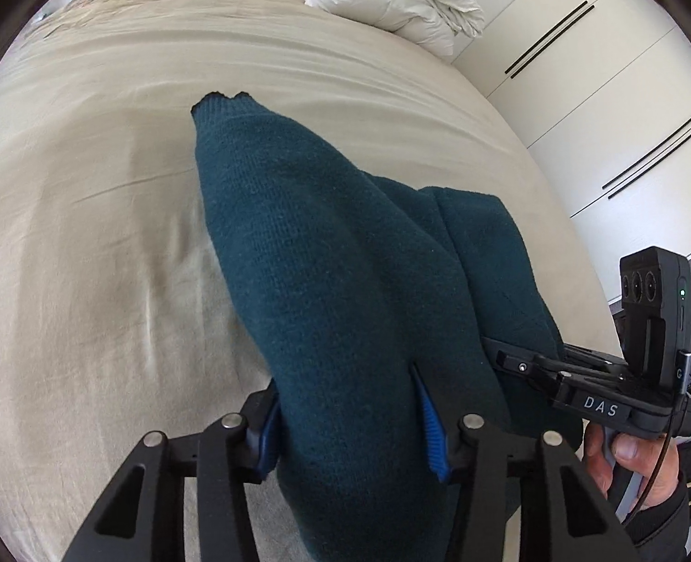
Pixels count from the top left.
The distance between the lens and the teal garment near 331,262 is 9.1 cm.
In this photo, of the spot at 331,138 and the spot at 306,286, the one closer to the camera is the spot at 306,286.
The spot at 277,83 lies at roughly 21.8 cm from the camera.
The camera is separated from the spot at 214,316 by 12.2 cm.
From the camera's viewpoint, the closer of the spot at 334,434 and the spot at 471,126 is the spot at 334,434.
